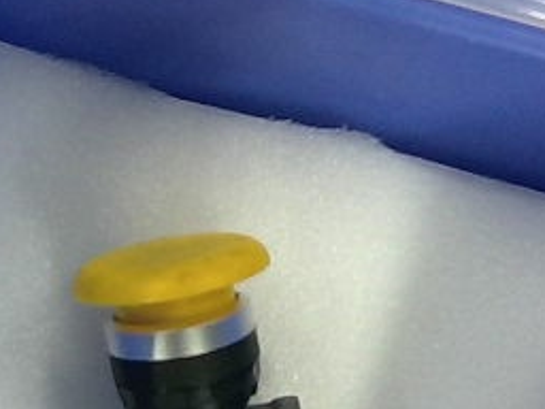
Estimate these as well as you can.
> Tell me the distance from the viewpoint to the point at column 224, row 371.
184 millimetres
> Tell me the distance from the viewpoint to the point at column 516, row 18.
180 millimetres
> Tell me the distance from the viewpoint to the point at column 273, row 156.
213 millimetres
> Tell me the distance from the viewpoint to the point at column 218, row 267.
184 millimetres
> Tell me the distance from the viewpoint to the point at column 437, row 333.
220 millimetres
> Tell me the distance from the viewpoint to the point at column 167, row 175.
211 millimetres
